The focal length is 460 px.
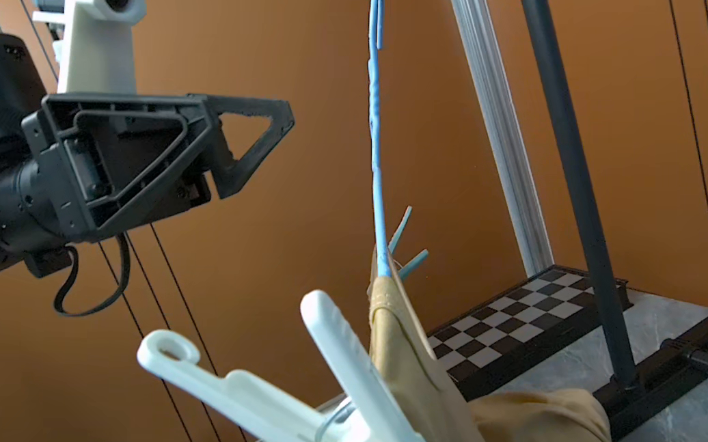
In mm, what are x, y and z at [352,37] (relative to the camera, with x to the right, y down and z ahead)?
(1, -283, 777)

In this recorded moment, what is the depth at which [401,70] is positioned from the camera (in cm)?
80.3

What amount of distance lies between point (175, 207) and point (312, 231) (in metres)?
0.49

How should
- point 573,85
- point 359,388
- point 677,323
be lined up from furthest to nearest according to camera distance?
point 573,85
point 677,323
point 359,388

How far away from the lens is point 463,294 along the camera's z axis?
0.86 metres

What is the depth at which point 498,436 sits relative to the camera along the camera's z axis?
12.44 inches

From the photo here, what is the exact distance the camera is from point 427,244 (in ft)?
2.73

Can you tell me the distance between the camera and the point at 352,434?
104 millimetres

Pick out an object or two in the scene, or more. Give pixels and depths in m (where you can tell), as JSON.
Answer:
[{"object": "white clothespin", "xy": [299, 412], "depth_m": 0.109}, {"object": "pale green clothespin", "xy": [414, 263]}]

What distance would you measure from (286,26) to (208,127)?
1.922 feet

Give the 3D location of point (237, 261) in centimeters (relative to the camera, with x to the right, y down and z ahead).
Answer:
(-18.3, 6.1, 74.2)

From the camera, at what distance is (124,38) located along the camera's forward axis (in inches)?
11.27

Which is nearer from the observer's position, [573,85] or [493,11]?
[573,85]

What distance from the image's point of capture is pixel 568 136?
0.42 meters

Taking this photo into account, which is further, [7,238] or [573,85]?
[573,85]

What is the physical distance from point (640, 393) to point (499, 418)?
0.23 m

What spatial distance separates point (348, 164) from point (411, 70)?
19.3 centimetres

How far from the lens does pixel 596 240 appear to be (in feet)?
1.42
